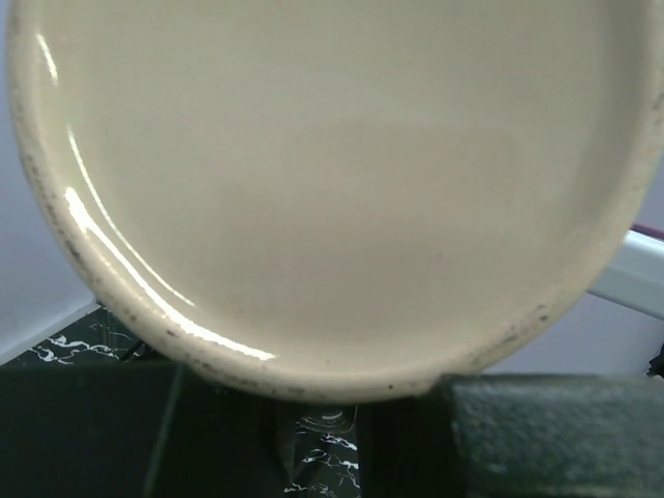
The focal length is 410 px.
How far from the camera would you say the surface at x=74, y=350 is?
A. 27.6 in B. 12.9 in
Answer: A
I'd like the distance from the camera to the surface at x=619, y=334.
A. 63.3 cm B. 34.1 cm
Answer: A
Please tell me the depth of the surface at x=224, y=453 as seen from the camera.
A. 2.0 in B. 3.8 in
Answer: A
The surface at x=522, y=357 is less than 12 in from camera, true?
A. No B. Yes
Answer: A
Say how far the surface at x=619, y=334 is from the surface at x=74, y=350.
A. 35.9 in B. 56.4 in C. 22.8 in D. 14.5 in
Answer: A
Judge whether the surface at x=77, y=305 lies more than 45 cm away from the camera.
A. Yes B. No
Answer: A
